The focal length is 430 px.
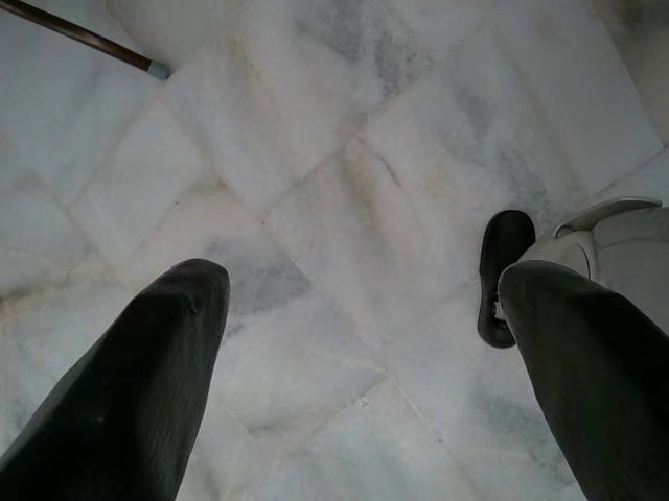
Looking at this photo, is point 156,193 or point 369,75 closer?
point 369,75

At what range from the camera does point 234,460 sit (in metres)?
0.700

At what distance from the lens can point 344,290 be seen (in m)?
0.653

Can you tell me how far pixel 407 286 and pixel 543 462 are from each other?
12.69 inches

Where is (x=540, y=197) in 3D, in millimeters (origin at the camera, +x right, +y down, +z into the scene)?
(283, -75, 595)

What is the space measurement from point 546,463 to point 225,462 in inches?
19.68

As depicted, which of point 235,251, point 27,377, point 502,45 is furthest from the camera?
point 27,377

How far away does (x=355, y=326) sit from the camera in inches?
25.72

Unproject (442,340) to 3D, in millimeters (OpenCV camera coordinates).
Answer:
(154, 134, 633)

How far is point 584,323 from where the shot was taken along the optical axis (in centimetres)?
6.9

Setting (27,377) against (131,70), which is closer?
(131,70)

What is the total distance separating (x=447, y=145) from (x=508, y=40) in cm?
16.4

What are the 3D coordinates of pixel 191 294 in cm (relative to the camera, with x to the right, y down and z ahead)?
(-2.7, 0.8, 7.7)

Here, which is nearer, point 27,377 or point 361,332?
point 361,332

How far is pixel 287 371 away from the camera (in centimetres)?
67.6

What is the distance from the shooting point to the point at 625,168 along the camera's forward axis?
0.575 metres

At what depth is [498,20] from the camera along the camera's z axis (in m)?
0.590

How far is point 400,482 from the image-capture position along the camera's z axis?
0.653 metres

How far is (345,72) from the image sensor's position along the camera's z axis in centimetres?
63.2

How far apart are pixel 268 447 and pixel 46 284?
19.19 inches

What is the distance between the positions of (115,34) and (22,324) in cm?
53.7

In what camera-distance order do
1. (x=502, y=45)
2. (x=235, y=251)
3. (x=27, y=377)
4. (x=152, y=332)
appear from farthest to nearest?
(x=27, y=377)
(x=235, y=251)
(x=502, y=45)
(x=152, y=332)

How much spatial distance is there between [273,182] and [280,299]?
0.184 m
